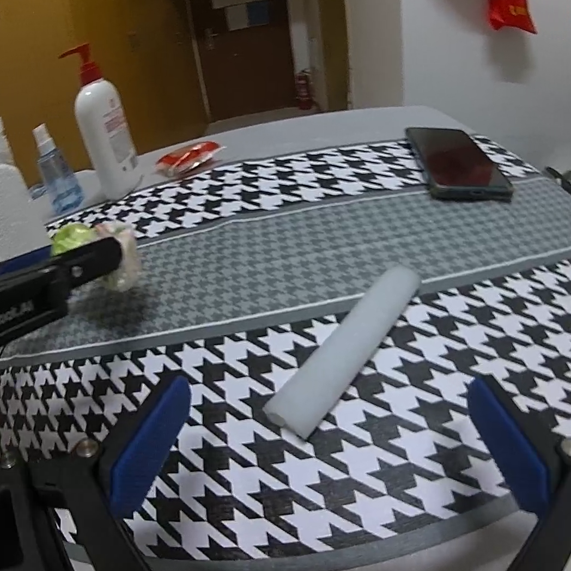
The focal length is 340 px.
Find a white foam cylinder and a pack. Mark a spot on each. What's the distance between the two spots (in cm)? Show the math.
White foam cylinder: pixel (354, 345), depth ≈ 15.4 cm
Pack: pixel (71, 238), depth ≈ 16.6 cm
Gap in the image plane ≈ 18.6 cm
Depth gap = 16.6 − 15.4 = 1.2 cm
Distance = √(gap in the image plane² + depth gap²) = √(18.6² + 1.2²) = 18.6 cm
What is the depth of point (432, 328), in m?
0.169
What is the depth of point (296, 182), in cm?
30.5
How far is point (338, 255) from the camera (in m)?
0.220
